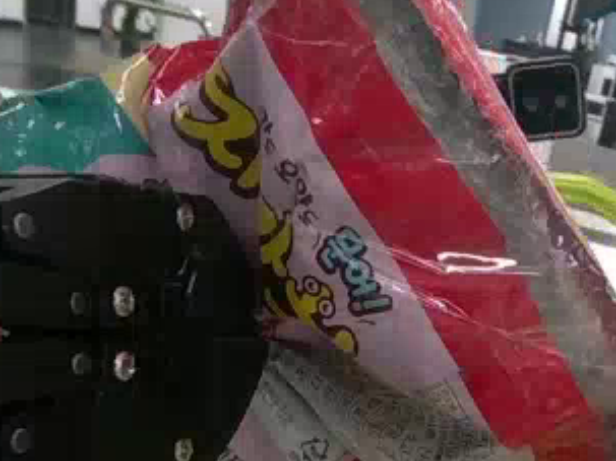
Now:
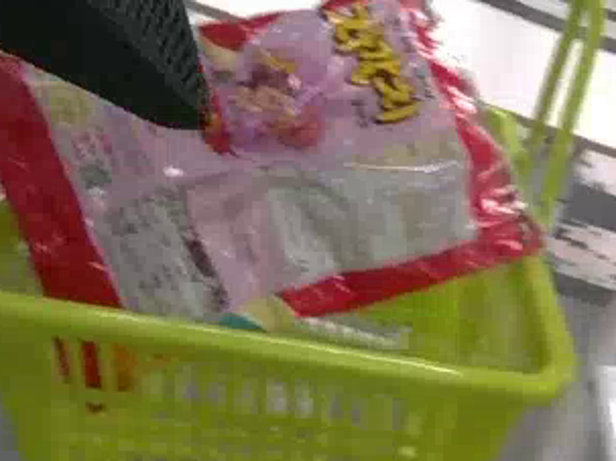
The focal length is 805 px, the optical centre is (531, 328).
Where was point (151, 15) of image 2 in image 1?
moved
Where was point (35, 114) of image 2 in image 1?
out of view
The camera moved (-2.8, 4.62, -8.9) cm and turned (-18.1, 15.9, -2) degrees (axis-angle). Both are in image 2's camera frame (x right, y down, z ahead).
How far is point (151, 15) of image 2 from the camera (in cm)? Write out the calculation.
Match in image 1: it moved, so can't triangulate
Estimated depth ≈ 14.3 cm
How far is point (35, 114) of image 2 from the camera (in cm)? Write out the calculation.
Match in image 1: out of view, so can't triangulate
Estimated depth ≈ 32.3 cm
